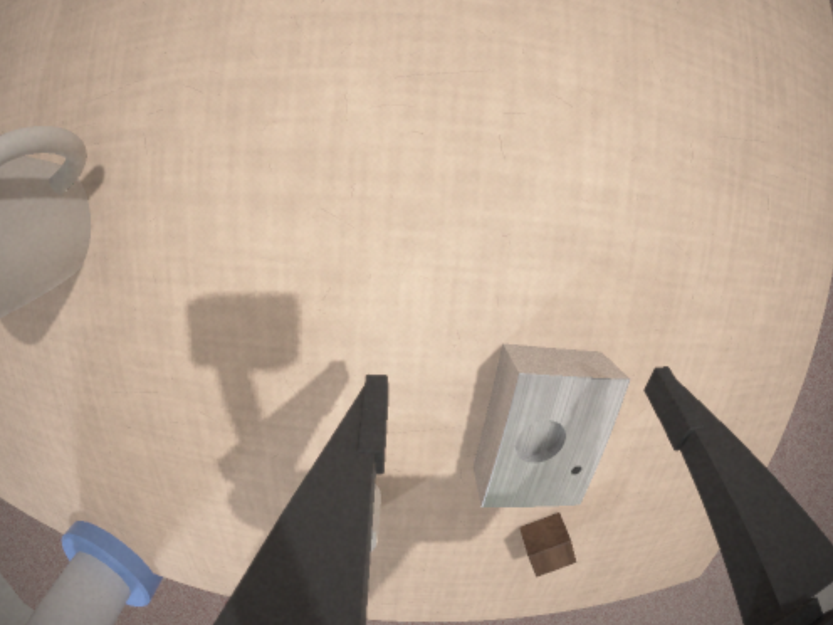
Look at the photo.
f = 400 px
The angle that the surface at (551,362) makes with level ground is 90 degrees.
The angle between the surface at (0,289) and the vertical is 2 degrees.
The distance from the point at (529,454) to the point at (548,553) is 74 mm.
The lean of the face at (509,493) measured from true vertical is 90 degrees.
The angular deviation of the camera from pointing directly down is 18 degrees.
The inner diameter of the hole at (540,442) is 21 mm.
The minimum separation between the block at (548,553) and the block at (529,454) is 33 mm.
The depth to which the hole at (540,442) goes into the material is 6 mm.
